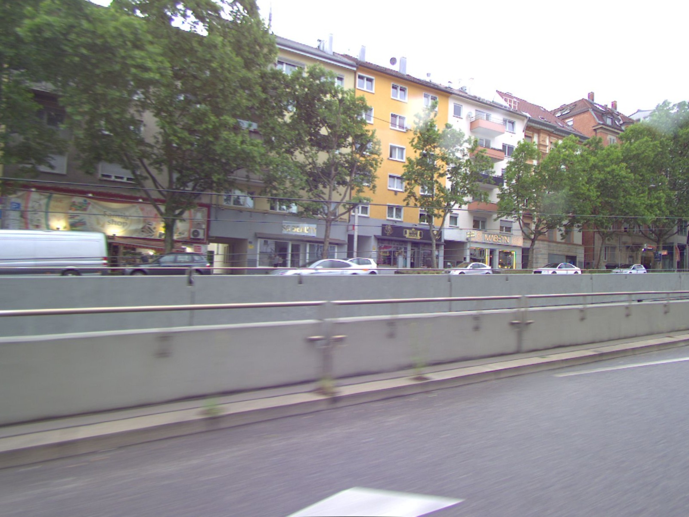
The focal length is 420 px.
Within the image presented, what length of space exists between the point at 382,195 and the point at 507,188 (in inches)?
470

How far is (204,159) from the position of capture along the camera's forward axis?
22.4 metres

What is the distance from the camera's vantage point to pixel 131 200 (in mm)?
29911

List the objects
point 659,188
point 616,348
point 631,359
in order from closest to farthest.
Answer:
1. point 631,359
2. point 616,348
3. point 659,188

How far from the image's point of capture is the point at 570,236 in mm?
52092

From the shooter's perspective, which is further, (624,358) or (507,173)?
(507,173)

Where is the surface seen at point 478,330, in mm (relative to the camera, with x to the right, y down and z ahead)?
(1994, 1028, 6252)

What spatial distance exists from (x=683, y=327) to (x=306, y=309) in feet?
32.8

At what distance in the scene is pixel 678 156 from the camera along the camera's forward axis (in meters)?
45.0

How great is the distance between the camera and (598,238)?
54231 millimetres

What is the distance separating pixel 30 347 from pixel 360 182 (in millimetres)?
24758

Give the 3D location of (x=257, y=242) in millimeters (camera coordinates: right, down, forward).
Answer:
(-6947, -1211, 34082)

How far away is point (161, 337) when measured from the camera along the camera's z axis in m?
12.0

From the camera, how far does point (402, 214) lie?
40475 mm

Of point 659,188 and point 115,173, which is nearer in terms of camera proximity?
point 115,173

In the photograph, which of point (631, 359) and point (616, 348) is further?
point (616, 348)

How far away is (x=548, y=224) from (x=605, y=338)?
128 ft

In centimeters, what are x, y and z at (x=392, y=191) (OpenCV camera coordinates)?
(458, -602, 3998)

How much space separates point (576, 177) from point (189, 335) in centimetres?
3690

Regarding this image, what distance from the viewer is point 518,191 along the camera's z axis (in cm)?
3927

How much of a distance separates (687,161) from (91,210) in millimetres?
56338

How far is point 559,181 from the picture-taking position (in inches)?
1476

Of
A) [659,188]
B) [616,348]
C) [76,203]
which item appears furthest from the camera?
[659,188]
